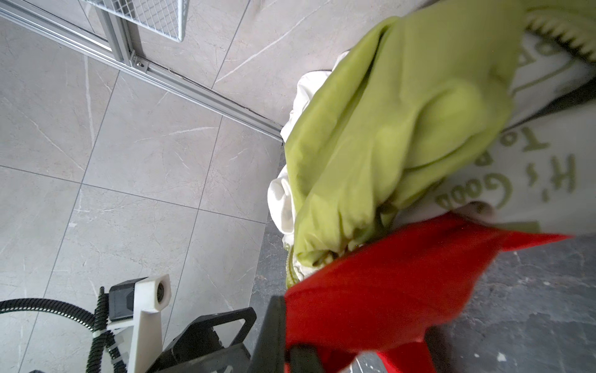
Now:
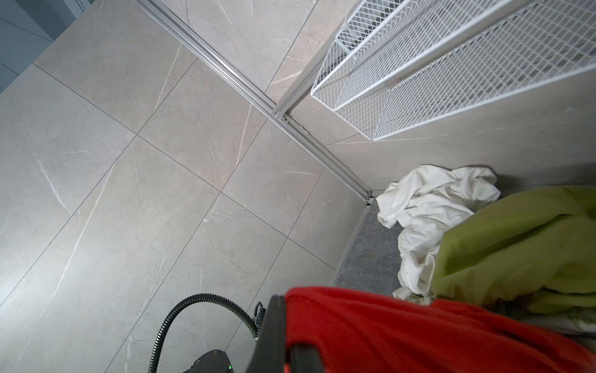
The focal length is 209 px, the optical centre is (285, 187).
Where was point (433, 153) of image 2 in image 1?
[306, 54]
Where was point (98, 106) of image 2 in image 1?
out of view
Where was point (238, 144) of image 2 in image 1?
[85, 115]
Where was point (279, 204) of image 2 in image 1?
[174, 175]
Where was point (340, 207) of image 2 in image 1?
[255, 156]
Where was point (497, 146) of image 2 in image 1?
[356, 15]
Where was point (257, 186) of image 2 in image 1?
[134, 162]
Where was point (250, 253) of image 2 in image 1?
[154, 242]
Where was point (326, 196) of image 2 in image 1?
[233, 149]
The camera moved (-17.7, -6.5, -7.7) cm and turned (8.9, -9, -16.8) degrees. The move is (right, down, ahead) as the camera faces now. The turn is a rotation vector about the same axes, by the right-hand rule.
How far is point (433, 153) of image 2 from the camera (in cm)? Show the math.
Match in image 1: (306, 54)
Lens distortion: small, but non-square pixels can throw off triangulation
Depth by eye ≈ 46.1 cm
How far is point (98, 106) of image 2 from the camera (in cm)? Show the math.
Match in image 1: out of view, so can't triangulate
Depth by eye ≈ 52.1 cm
